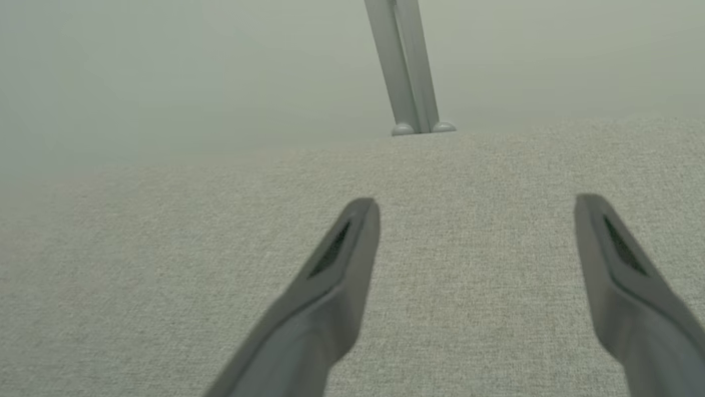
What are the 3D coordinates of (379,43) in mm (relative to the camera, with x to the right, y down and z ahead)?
(41, -232, 740)

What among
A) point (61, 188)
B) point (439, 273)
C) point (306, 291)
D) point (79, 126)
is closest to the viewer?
point (306, 291)

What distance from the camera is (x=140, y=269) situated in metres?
0.393

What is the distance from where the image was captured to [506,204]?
339 millimetres

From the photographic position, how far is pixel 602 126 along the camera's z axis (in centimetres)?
40.1

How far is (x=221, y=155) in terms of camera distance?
548mm

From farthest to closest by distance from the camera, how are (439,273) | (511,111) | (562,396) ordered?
(511,111), (439,273), (562,396)

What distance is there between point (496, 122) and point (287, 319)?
2.349 feet

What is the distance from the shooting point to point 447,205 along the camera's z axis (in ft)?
1.168

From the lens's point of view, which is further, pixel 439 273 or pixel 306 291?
pixel 439 273

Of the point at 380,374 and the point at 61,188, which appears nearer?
the point at 380,374

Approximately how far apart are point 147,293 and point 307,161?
0.586ft

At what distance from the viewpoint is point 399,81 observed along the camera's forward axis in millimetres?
765

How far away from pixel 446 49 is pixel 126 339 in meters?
0.548

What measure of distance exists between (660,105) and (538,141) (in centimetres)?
38.5

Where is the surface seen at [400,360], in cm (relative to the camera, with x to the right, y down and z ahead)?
(2.5, 8.3, 25.8)

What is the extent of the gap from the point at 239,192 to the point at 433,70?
39.4 cm

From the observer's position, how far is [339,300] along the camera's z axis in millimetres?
86

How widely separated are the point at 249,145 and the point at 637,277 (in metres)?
0.875

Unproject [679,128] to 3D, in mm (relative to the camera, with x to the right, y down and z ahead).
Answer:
(272, -57, 366)

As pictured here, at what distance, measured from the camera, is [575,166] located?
0.356m

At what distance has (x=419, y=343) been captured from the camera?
263 mm

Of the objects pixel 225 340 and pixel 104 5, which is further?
pixel 104 5
